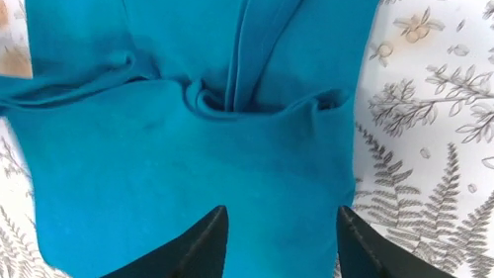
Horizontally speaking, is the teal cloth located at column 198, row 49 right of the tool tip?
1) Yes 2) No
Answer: 2)
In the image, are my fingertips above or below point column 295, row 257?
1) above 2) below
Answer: 1)
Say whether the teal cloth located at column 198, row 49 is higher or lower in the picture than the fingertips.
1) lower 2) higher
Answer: 2)
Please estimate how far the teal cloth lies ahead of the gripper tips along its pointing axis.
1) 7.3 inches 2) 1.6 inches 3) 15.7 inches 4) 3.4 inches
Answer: 4)
